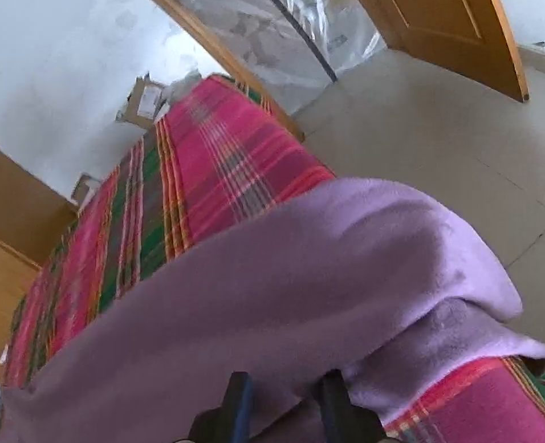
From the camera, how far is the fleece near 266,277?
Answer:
6.1 in.
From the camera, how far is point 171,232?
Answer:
11.6 in.
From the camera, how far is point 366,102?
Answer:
63.3 in.
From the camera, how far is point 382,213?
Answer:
6.0 in.
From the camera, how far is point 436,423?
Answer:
3.5 in.
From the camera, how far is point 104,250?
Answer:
16.4 in.
